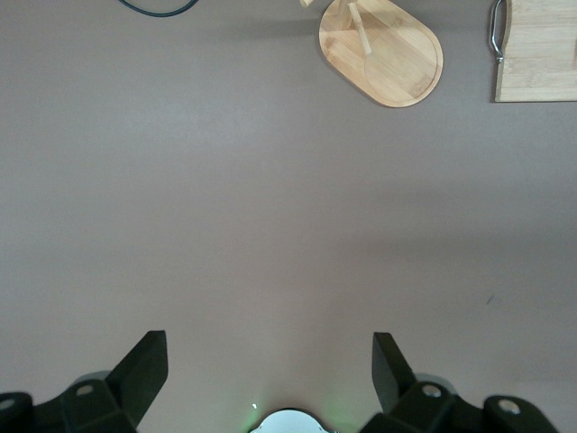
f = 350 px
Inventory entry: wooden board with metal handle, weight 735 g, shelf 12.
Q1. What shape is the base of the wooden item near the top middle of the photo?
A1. It is a flat, elongated shape with rounded ends.

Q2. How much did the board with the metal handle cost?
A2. Can't tell from the photo.

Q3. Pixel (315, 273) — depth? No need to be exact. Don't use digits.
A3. Six hundred sixty-six millimetres

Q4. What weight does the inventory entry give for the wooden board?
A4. The entry gives a weight of 735 g.

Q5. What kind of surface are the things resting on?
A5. They are resting on a plain, smooth grey surface.

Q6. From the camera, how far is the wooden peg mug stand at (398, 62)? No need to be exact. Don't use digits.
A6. Five hundred seventy-six millimetres

